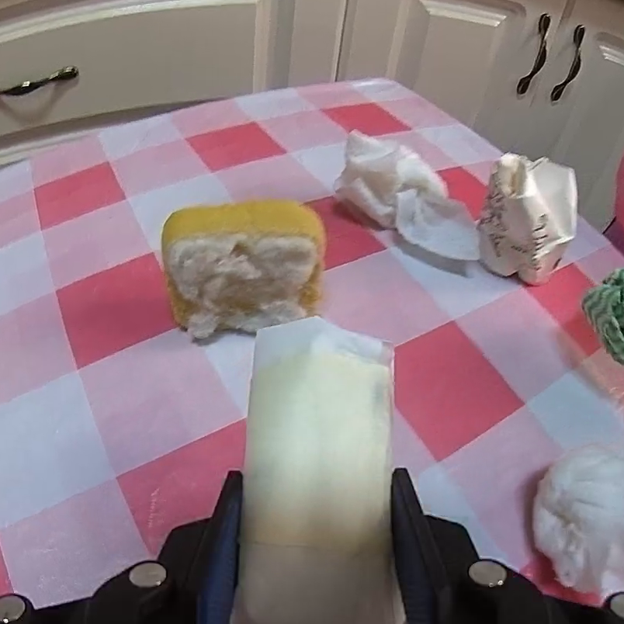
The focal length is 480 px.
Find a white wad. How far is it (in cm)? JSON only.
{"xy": [585, 518], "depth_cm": 14.0}
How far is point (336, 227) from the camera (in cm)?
26.5
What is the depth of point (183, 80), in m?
0.463
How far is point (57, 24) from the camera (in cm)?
35.6
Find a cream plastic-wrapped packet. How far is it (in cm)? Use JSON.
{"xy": [316, 417], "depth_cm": 11.7}
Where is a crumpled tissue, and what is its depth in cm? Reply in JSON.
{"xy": [398, 190], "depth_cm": 24.4}
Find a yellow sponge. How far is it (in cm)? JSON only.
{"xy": [242, 268], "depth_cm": 17.7}
